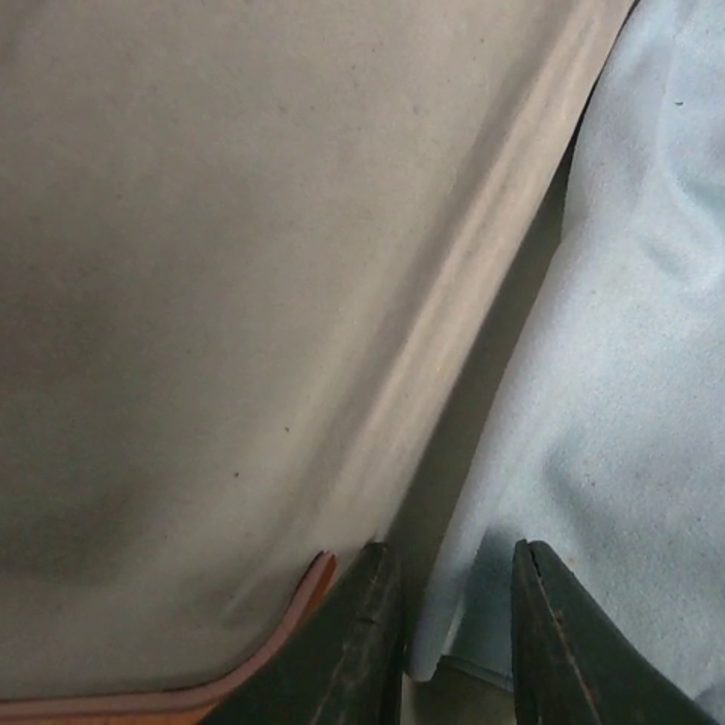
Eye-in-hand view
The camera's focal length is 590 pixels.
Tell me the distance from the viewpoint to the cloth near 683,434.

roughly 9.6cm

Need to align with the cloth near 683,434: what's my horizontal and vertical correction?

right 3.7cm and up 2.1cm

